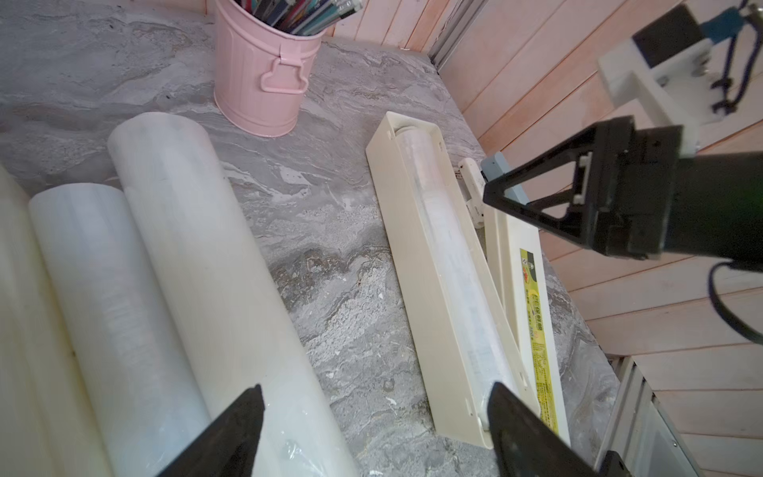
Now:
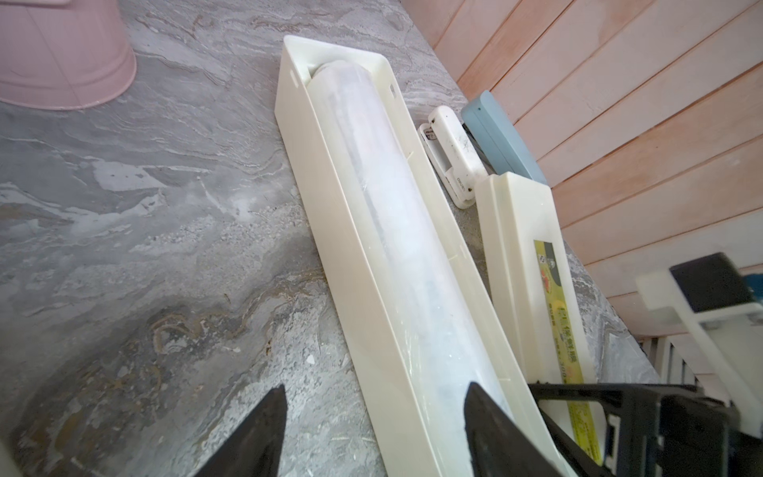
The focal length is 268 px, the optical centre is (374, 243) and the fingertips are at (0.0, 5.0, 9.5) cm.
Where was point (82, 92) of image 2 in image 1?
[278, 129]
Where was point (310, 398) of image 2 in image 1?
[380, 316]
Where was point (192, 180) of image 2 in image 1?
[323, 183]
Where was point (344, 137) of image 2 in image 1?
[415, 170]
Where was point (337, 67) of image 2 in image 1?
[411, 130]
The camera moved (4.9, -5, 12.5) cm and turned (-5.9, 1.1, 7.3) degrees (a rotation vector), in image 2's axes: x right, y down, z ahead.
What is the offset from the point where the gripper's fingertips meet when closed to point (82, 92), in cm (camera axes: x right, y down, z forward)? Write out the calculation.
Same point in image 1: (278, 129)
Lens distortion: small
Corrected for the turn = (278, 129) rotated by (5.9, -1.1, -7.3) degrees = (251, 108)
Parallax in x = 251 - 82 = 169 px
Pixels from centre = 251 - 374 = -123 px
Depth = (focal length * move right - pixels from centre * move ahead) / parallax = (268 * 4.9 - (-123) * 12.5) / 169 = (1313.2 - (-1537.5)) / 169 = 2850.7 / 169 = 16.9 cm
Right of the camera ~ -18.5 cm
Down from the camera ~ -9.0 cm
Offset = (right, down, depth) - fingertips = (-18.5, -9.0, 16.9) - (0.0, 5.0, 9.5) = (-18.5, -14.0, 7.4) cm
Between the fingers? no
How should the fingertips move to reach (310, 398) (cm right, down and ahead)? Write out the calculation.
Same point in image 1: (380, 316)
Lens distortion: small
Corrected for the turn = (380, 316) rotated by (5.9, -1.1, -7.3) degrees = (382, 286)
Parallax in y = 286 - 398 = -112 px
Pixels from centre = 286 - 243 = 43 px
Depth = (focal length * move down - pixels from centre * move ahead) / parallax = (268 * (-5) - 43 * 12.5) / (-112) = (-1340 - 537.5) / (-112) = -1877.5 / (-112) = 16.8 cm
Right of the camera ~ -4.0 cm
Down from the camera ~ 9.1 cm
Offset = (right, down, depth) - fingertips = (-4.0, 9.1, 16.8) - (0.0, 5.0, 9.5) = (-4.0, 4.1, 7.3) cm
Between the fingers? no
